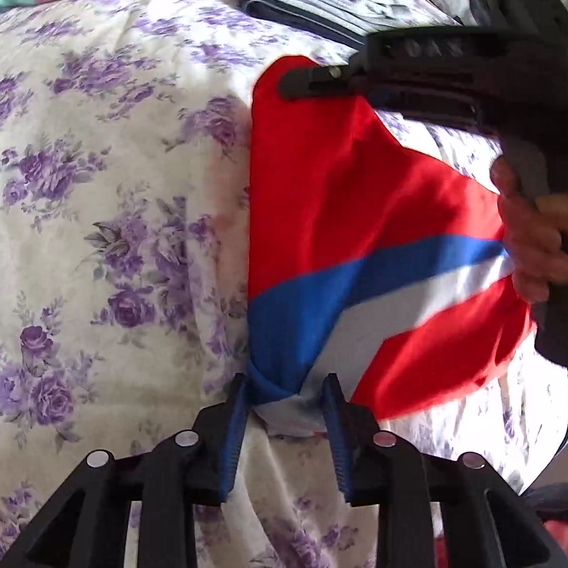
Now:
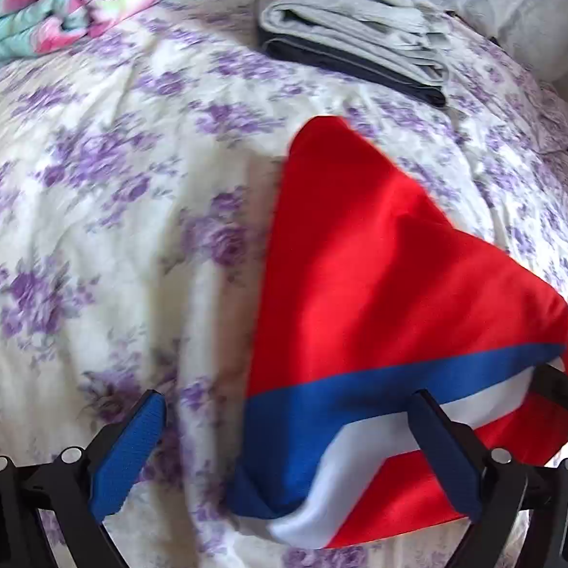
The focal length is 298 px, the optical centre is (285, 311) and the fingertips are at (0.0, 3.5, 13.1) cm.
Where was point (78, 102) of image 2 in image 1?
[84, 35]
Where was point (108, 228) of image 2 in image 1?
[116, 119]
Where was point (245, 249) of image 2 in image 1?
[235, 137]
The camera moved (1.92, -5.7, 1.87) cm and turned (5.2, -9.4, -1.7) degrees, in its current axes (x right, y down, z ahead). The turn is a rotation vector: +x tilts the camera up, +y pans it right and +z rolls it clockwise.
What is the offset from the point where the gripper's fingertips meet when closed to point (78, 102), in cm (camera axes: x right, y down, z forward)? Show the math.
In image 1: (84, 35)
Lens distortion: too large to triangulate
Estimated depth: about 13.4 cm
Right of the camera: about -15.0 cm
Down from the camera: about -15.1 cm
From the fingertips = (right, down, depth) - fingertips = (-15.0, -15.1, 13.4) - (0.0, 3.5, 13.1) = (-15.0, -18.6, 0.3) cm
Between the fingers? no
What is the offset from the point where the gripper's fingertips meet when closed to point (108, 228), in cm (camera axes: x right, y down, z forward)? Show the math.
In image 1: (116, 119)
Lens distortion: too large to triangulate
Estimated depth: about 12.6 cm
Right of the camera: about -8.9 cm
Down from the camera: about -4.2 cm
From the fingertips = (right, down, depth) - fingertips = (-8.9, -4.2, 12.6) - (0.0, 3.5, 13.1) = (-8.9, -7.7, -0.5) cm
Between the fingers? no
